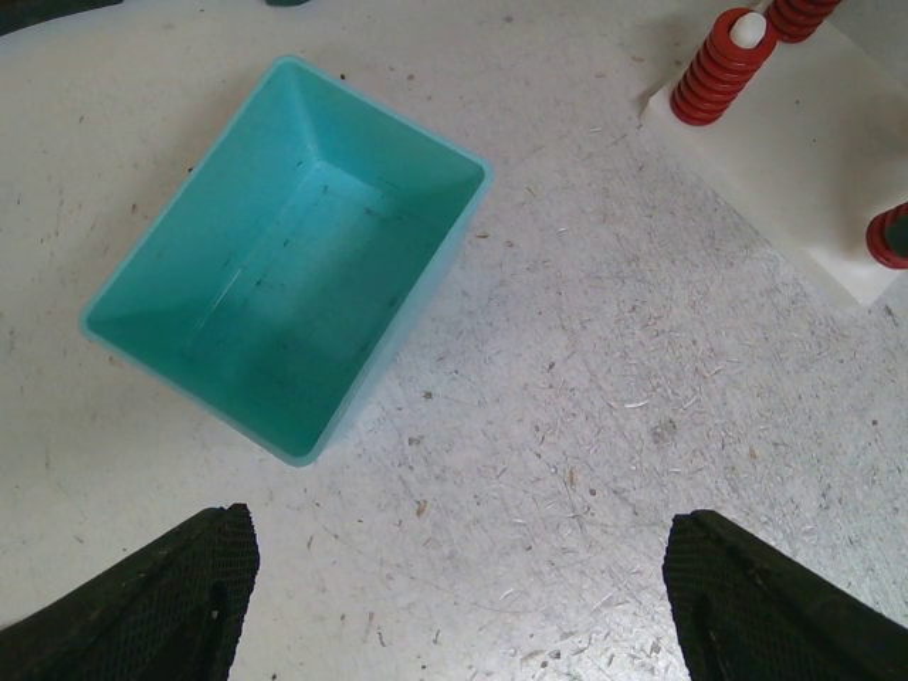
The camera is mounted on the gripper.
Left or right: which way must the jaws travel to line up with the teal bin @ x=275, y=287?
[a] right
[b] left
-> b
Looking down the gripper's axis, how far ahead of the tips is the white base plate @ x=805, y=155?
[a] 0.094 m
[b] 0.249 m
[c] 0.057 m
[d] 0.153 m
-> b
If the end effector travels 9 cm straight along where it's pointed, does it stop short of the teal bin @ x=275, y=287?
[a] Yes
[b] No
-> a
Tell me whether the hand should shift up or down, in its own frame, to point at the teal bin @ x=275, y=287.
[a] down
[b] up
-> a
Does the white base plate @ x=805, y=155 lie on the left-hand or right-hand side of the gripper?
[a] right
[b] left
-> a
